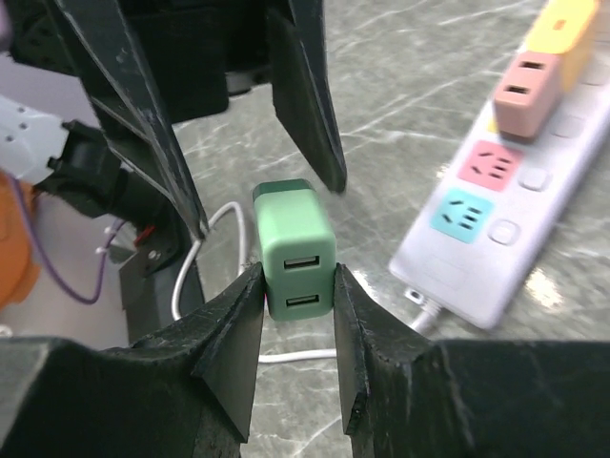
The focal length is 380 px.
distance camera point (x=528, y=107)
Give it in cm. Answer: Approx. 22.3 cm.
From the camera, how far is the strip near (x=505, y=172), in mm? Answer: Approx. 259 mm.
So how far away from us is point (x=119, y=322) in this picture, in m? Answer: Approx. 0.472 m.
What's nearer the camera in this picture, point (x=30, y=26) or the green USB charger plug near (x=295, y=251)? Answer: The green USB charger plug near (x=295, y=251).
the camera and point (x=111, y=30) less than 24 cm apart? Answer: Yes.
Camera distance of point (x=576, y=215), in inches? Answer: Approx. 10.0 in.
